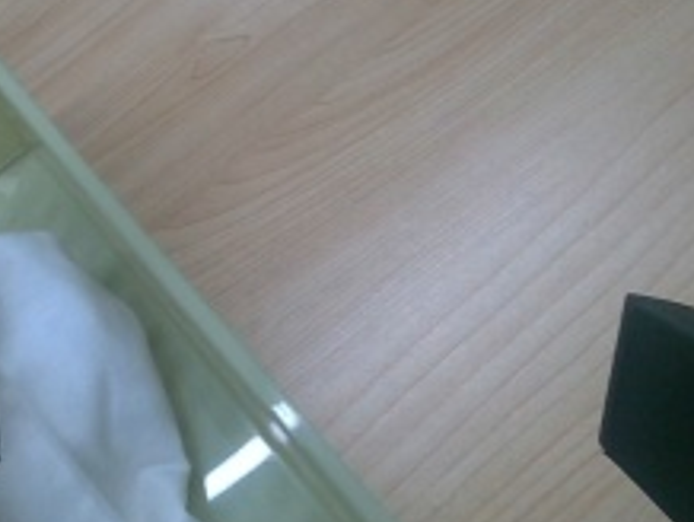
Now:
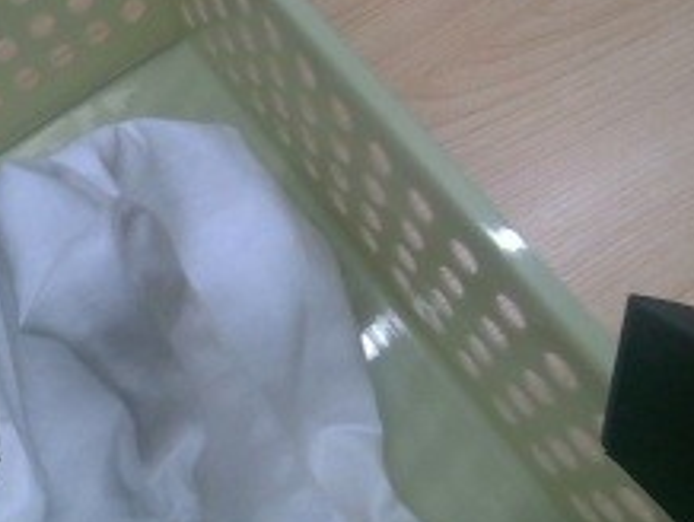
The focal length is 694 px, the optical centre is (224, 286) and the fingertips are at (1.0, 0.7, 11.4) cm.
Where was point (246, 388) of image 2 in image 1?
[49, 443]
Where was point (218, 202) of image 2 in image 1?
[29, 296]
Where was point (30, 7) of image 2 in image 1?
out of view
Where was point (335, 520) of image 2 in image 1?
out of view
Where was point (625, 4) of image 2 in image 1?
[383, 90]
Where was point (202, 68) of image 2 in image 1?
[46, 175]
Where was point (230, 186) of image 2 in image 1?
[41, 282]
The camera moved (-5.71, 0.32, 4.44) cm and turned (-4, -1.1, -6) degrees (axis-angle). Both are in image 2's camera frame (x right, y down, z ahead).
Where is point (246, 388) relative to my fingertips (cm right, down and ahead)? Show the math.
Match in image 1: (49, 443)
Lens distortion: small
With the camera's turn undone = (49, 443) rotated by (4, 1.1, 6) degrees = (52, 374)
Disparity in x = 52 - 246 = -194 px
Pixels from centre = 52 - 224 = -172 px
Depth = (focal length × move right - pixels from centre × move ahead) / disparity = (694 × (-5.71) - (-172) × 4.44) / (-194) = (-3962.74 - (-763.68)) / (-194) = -3199.06 / (-194) = 16.5 cm
Right of the camera = (x - centre x) × depth / focal length = (246 - 224) × 16.5 / 694 = 0.5 cm
Down from the camera = (y - centre y) × depth / focal length = (388 - 286) × 16.5 / 694 = 2.4 cm
From the fingertips = (right, down, depth) - fingertips = (0.5, 2.4, 16.5) - (1.0, 0.7, 11.4) = (-0.5, 1.7, 5.1) cm
Between the fingers? no
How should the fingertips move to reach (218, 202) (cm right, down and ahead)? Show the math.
Match in image 1: (29, 296)
Lens distortion: small
With the camera's turn undone = (29, 296) rotated by (4, 1.1, 6) degrees = (45, 228)
Disparity in x = 45 - 218 = -173 px
Pixels from centre = 45 - 224 = -179 px
Depth = (focal length × move right - pixels from centre × move ahead) / disparity = (694 × (-5.71) - (-179) × 4.44) / (-173) = (-3962.74 - (-794.76)) / (-173) = -3167.98 / (-173) = 18.3 cm
Right of the camera = (x - centre x) × depth / focal length = (218 - 224) × 18.3 / 694 = -0.2 cm
Down from the camera = (y - centre y) × depth / focal length = (202 - 286) × 18.3 / 694 = -2.2 cm
From the fingertips = (right, down, depth) - fingertips = (-0.2, -2.2, 18.3) - (1.0, 0.7, 11.4) = (-1.2, -2.9, 6.9) cm
Between the fingers? no
